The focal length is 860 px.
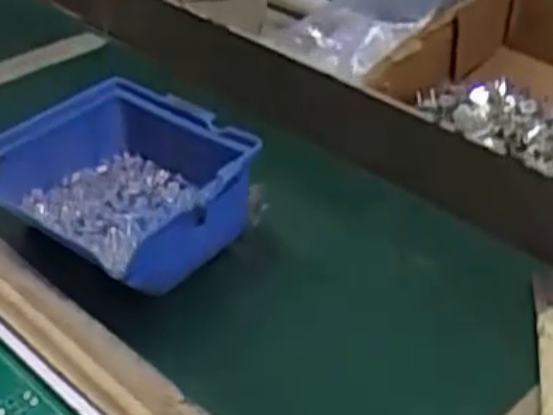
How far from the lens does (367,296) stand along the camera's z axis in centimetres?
39.9

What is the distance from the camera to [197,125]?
0.414 meters

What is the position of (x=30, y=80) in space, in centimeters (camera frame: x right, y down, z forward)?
(-15.7, -8.1, 54.6)

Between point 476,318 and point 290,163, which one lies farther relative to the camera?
point 290,163

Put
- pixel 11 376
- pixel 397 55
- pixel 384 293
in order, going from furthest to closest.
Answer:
pixel 397 55 → pixel 384 293 → pixel 11 376

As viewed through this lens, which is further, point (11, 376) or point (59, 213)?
point (59, 213)

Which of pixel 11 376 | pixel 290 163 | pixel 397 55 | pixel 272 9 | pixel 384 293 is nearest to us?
pixel 11 376

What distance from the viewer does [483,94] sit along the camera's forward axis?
2.122 feet

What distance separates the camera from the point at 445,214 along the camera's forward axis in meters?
0.425

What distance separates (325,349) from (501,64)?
0.422 m

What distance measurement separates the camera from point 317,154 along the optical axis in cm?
47.8

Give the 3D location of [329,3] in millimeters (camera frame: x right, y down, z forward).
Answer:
(49, -187, 800)

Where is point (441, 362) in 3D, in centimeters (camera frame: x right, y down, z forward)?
(7.4, 6.9, 38.8)

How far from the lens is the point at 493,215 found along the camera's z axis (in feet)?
1.348

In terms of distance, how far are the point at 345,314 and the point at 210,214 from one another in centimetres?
8.1

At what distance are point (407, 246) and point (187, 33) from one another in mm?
207

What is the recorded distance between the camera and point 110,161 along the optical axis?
0.446m

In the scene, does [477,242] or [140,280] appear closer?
[140,280]

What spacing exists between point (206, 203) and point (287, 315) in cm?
7.2

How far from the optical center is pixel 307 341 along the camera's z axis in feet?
1.316

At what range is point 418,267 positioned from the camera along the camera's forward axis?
1.333 ft

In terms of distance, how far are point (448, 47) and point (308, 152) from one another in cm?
23.7

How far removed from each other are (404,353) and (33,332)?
0.541ft
